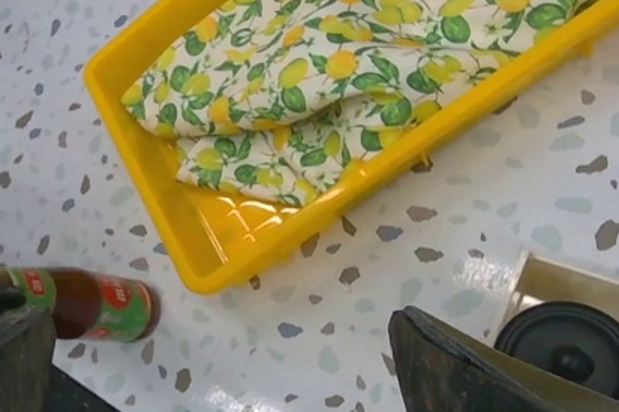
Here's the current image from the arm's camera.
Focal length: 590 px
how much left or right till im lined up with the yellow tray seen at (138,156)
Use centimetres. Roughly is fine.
left: 7 cm
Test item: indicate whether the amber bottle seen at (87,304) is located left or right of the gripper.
left
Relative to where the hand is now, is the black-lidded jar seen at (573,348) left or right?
right
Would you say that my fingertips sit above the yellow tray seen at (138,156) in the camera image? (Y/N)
N
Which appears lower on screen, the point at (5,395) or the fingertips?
the point at (5,395)
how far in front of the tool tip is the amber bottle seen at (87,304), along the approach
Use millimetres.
approx. 149 mm
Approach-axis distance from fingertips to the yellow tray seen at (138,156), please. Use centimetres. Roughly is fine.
approx. 27 cm
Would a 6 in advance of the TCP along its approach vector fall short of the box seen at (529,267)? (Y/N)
N
